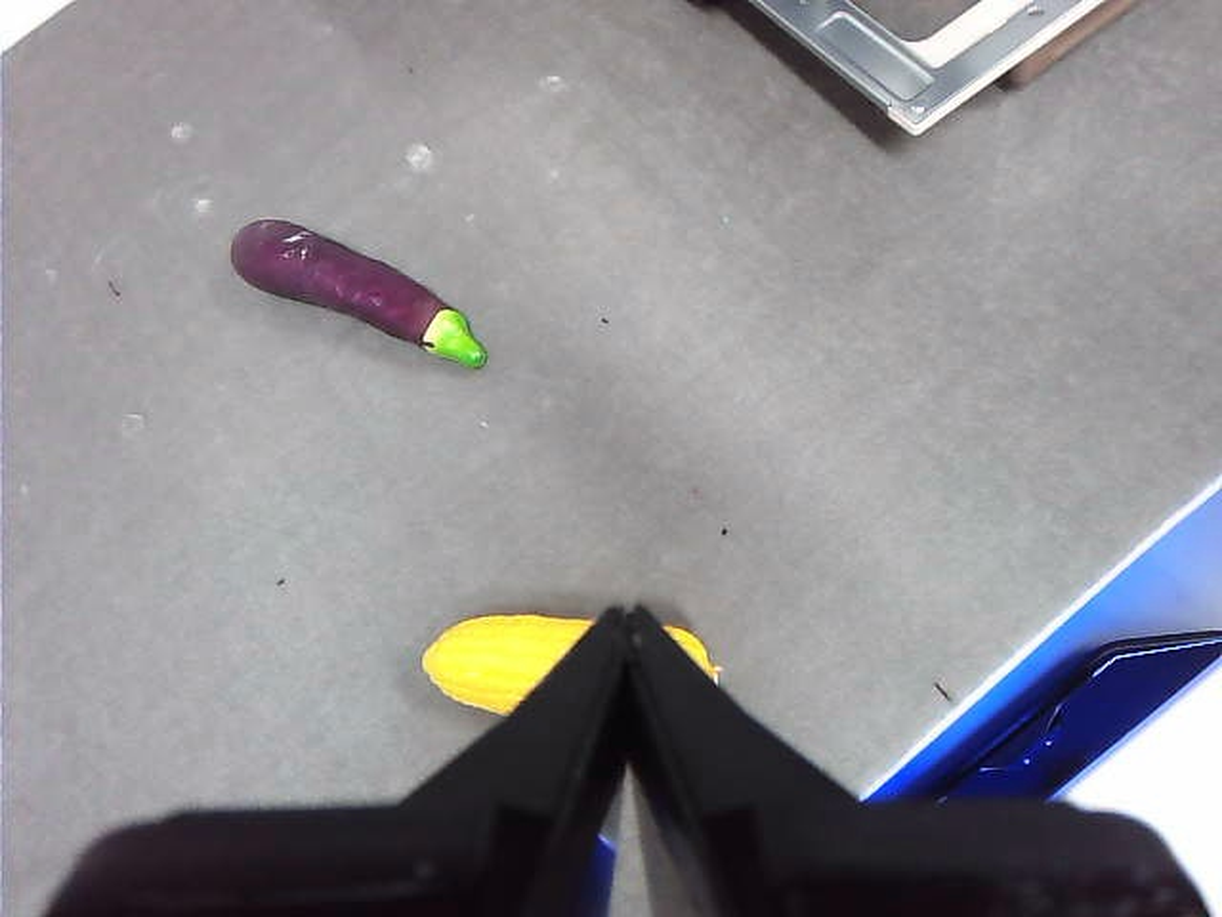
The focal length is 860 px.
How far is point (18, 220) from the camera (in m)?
0.60
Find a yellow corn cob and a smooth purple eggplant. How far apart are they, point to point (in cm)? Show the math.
Yellow corn cob: at (489, 660), depth ≈ 37.7 cm
Smooth purple eggplant: at (277, 256), depth ≈ 48.0 cm
Difference across the image ≈ 23.9 cm
Depth difference = 48.0 - 37.7 = 10.3 cm
Total distance = √(difference across the image² + depth difference²) = √(23.9² + 10.3²) = 26.0 cm
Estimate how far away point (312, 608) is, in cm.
44.9
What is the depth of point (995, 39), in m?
0.41
